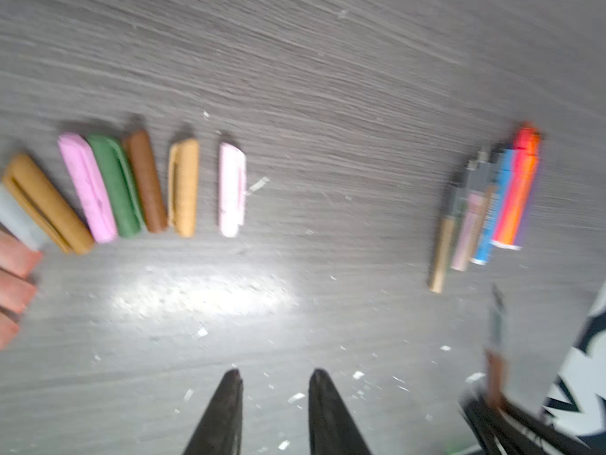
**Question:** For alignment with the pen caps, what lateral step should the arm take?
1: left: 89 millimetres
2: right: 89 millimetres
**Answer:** 1

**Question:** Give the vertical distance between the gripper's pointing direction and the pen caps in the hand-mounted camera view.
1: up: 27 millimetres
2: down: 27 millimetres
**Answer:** 1

